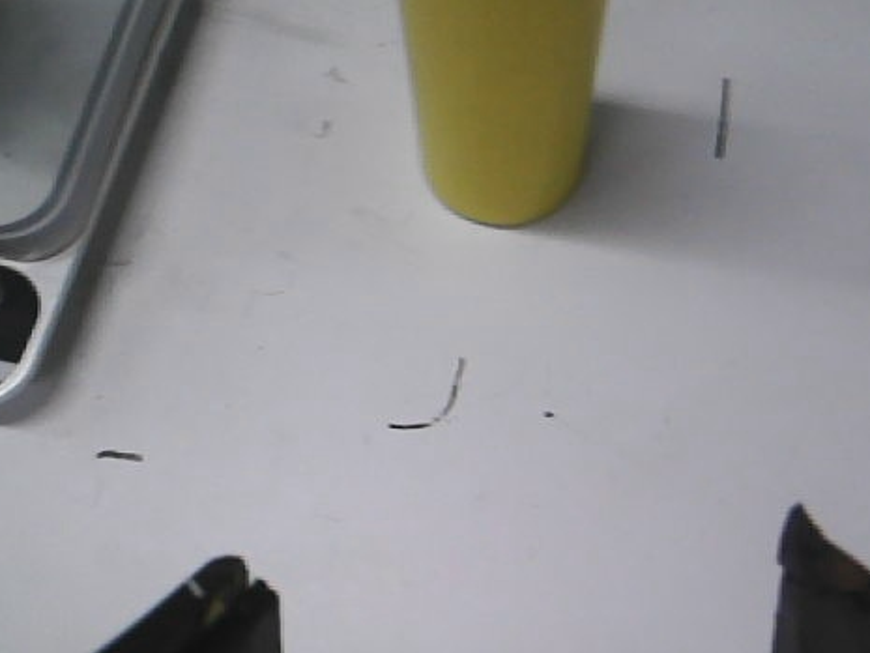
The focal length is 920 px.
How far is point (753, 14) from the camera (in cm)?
39.5
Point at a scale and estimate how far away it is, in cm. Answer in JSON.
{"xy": [66, 19], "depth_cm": 33.4}
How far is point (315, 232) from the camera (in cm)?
35.0
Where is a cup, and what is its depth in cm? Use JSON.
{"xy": [502, 12], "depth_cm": 24.9}
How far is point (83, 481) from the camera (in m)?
0.313
